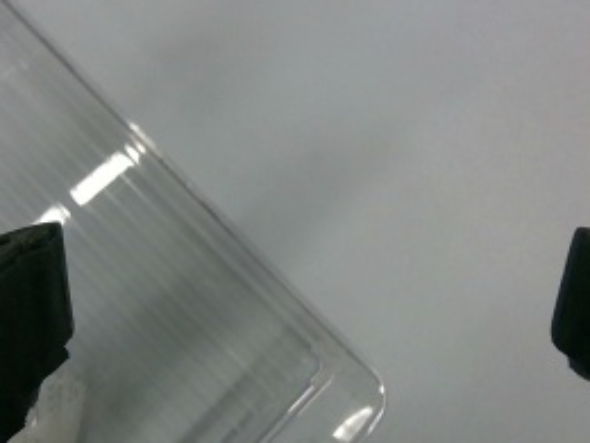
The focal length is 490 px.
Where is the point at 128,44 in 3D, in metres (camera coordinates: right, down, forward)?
(-0.081, -0.086, 0.235)

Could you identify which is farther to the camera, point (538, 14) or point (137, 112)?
point (538, 14)

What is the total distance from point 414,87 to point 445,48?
0.092ft

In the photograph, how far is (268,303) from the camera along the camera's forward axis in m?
0.23

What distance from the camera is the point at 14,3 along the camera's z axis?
229 mm

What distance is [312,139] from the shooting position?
0.788ft

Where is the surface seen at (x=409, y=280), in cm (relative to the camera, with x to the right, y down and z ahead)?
(5.4, 2.8, 23.7)

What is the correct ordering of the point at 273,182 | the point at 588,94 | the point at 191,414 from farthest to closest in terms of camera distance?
1. the point at 588,94
2. the point at 273,182
3. the point at 191,414

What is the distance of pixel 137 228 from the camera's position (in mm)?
222

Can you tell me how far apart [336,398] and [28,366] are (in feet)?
0.56

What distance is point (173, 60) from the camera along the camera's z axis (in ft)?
0.78

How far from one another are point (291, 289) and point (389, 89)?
11.1cm

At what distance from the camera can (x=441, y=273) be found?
240 millimetres

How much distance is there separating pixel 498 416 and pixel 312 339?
0.311 ft

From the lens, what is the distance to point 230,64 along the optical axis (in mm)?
240

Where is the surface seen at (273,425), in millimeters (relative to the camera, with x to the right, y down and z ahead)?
(-10, 91, 218)

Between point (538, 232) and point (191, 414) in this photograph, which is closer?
point (191, 414)

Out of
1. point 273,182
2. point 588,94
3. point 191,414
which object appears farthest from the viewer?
point 588,94

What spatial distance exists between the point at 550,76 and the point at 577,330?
0.22 m

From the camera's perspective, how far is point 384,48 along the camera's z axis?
0.25 m

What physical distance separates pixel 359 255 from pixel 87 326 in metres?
0.13

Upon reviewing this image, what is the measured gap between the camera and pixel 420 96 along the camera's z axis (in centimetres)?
25.2
